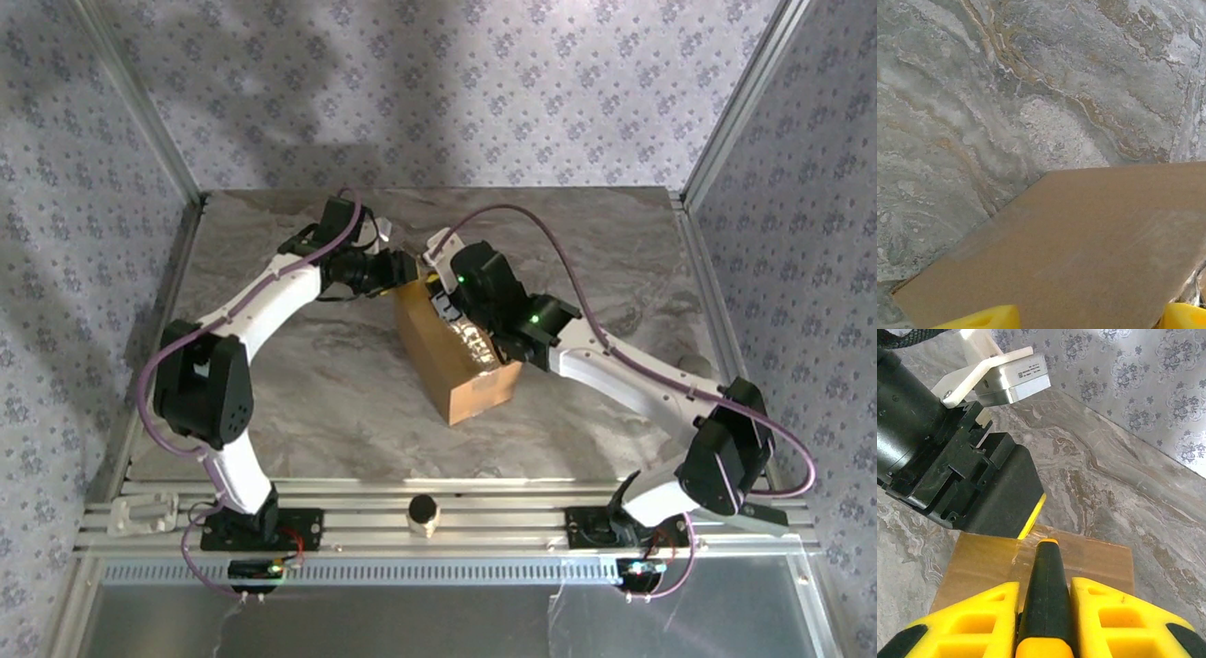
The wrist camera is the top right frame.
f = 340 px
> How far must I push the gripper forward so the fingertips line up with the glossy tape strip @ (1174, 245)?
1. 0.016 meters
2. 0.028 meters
2. 0.028 meters
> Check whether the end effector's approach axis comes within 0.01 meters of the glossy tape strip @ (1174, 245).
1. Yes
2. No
2. No
